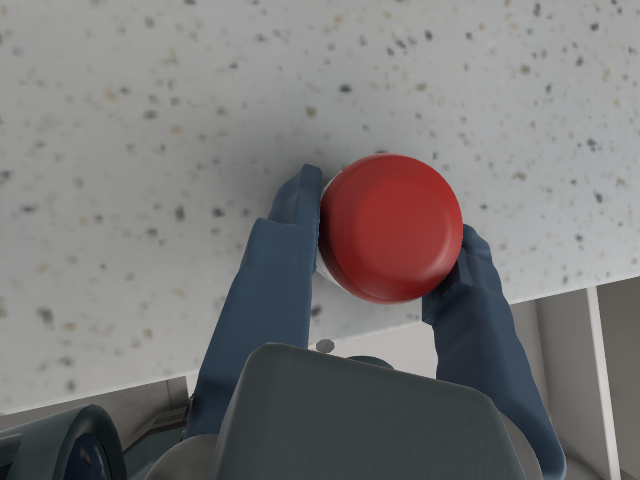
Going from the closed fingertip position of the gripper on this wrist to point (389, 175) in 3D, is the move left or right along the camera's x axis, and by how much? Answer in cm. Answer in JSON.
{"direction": "right", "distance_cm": 2.9}

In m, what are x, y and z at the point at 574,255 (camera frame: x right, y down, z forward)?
(0.179, 0.011, 0.209)

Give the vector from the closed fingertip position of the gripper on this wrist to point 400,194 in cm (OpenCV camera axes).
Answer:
(3.3, 0.5, -3.8)

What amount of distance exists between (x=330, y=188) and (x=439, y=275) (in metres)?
0.055

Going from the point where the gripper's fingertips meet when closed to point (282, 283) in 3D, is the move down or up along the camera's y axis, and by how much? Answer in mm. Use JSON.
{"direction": "down", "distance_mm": 33}

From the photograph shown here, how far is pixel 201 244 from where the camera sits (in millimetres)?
163

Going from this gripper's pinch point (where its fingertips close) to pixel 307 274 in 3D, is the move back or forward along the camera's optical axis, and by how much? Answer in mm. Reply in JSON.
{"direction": "back", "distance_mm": 68}

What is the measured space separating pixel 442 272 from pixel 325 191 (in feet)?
0.184

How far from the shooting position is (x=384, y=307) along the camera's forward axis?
18.2 centimetres

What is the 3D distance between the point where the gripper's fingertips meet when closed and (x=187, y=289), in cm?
8.5

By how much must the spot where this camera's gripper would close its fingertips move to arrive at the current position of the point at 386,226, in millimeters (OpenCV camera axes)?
(28, 17, -40)

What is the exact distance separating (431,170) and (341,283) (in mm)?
57

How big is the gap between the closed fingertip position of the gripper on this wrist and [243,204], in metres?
0.044

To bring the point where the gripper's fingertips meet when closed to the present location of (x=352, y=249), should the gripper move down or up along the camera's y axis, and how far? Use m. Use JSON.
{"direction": "down", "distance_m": 0.025}

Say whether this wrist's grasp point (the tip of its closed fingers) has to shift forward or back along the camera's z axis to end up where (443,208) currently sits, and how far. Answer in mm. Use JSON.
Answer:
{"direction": "back", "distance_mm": 35}

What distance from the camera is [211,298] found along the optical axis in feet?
0.537

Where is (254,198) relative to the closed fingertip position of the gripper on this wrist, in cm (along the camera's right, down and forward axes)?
(-3.4, -0.2, 1.9)

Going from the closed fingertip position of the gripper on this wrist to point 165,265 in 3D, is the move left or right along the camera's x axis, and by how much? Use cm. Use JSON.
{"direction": "left", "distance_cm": 8.0}

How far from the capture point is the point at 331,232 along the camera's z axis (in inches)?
4.31

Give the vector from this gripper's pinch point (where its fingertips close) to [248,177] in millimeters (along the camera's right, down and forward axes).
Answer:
(-37, -14, 19)
